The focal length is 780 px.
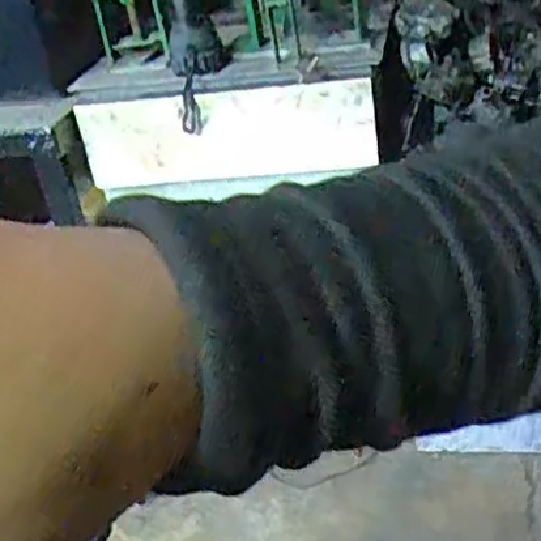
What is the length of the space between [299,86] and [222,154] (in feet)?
0.660

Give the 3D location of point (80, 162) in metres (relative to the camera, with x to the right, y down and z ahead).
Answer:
(-0.332, -0.190, 1.393)

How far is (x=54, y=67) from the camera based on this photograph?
1.388m

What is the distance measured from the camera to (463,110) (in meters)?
1.245

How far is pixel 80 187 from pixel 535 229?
51.35 inches

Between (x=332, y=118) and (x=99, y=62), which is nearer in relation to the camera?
(x=332, y=118)

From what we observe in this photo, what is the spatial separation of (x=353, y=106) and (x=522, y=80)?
299 millimetres

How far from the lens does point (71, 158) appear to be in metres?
1.369

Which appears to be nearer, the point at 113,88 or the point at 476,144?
the point at 476,144

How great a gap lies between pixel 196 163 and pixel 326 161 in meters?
0.223

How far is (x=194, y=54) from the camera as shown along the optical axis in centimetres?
125.3

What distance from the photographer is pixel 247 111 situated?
1.269 m

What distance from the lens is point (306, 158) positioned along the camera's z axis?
1324mm

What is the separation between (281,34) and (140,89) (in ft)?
0.885

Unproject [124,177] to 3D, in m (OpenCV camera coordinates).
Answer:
(-0.256, -0.165, 1.397)

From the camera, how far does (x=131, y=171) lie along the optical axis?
1.384 metres

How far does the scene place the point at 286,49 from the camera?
127.7cm

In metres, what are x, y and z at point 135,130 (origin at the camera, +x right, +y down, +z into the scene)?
(-0.229, -0.240, 1.345)

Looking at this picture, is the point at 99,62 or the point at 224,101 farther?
the point at 99,62

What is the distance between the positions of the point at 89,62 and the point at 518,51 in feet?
2.436

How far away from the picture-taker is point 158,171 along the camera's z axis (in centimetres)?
138.1
